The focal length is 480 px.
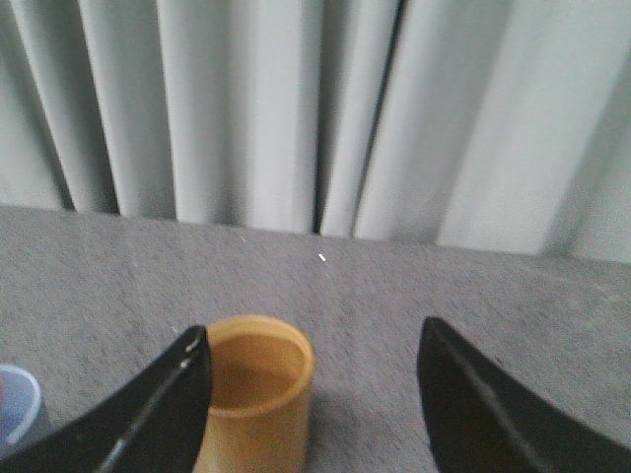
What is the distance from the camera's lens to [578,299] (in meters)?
0.553

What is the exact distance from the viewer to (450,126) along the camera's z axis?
1.869 feet

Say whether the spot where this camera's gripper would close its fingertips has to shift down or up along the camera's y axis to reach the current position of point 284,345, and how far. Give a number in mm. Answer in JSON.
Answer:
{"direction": "down", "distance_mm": 47}

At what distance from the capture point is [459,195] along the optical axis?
0.623 meters

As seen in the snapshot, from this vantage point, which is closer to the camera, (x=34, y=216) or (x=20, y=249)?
(x=20, y=249)

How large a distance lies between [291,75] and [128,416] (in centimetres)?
49.7

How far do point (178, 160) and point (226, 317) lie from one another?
0.221 metres

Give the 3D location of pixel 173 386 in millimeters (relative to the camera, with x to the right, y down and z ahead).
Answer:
(-24, 28, 85)

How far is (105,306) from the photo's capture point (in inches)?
20.31

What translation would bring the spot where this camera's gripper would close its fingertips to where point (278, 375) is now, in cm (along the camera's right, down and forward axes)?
(-2.6, 7.1, 21.6)

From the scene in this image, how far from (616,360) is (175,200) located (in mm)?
537

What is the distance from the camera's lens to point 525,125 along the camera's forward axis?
54.7 cm

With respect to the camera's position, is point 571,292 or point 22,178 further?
point 22,178

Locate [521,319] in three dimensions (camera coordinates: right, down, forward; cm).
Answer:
(22.3, 10.1, 52.2)

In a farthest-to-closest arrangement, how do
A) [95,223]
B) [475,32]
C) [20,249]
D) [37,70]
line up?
[95,223] > [20,249] > [37,70] > [475,32]

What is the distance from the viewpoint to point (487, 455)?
0.075m

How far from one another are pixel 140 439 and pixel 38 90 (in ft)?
2.010

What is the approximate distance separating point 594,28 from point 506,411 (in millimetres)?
512

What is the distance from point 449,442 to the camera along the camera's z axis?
9.4cm

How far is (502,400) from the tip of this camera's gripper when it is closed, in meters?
0.047

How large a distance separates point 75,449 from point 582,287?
61.5 cm

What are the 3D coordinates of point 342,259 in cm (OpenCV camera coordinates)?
(3.7, 4.3, 59.9)

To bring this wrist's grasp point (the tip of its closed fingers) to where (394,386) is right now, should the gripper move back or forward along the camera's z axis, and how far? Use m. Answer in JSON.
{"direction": "forward", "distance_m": 0.327}

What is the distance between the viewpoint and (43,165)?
64.8cm

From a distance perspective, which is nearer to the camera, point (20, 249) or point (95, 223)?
point (20, 249)

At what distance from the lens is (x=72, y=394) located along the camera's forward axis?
16.64 inches

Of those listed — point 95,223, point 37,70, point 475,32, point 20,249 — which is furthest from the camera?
point 95,223
